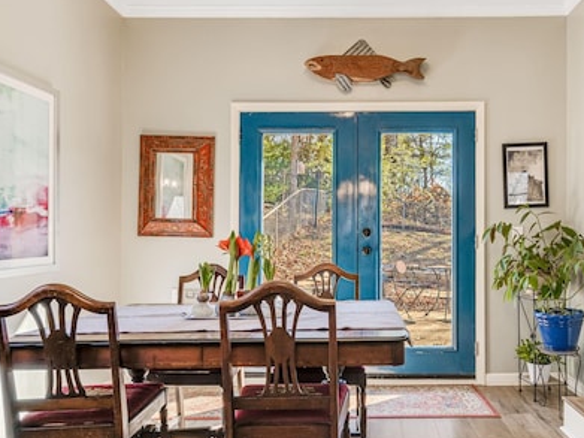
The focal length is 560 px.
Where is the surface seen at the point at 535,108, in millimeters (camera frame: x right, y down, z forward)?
(1863, -848, 4129)

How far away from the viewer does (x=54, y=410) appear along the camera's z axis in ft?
6.62

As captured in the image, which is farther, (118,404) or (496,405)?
(496,405)

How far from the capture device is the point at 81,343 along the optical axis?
6.81 ft

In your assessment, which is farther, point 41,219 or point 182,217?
point 182,217

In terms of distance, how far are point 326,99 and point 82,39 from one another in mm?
1703

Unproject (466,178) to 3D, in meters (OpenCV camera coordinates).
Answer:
(1.35, -0.31, 4.19)

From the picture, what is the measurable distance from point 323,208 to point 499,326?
1635mm

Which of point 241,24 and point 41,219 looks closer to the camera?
point 41,219

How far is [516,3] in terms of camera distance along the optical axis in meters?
4.12

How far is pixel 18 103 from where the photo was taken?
127 inches

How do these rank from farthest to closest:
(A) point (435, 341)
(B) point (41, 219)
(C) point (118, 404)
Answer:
(A) point (435, 341) → (B) point (41, 219) → (C) point (118, 404)

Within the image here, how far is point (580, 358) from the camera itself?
3654mm

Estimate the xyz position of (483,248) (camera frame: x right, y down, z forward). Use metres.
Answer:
(1.46, 0.23, 4.11)

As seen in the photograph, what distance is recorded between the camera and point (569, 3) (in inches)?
158

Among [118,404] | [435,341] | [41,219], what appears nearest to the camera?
[118,404]

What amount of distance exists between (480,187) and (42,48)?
9.93 feet

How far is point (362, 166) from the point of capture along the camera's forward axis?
14.0ft

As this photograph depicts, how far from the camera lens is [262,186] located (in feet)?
14.4

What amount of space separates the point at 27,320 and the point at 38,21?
1709 millimetres

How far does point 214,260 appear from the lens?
4364 mm

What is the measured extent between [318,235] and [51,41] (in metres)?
2.15

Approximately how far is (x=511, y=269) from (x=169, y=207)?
2.59 m
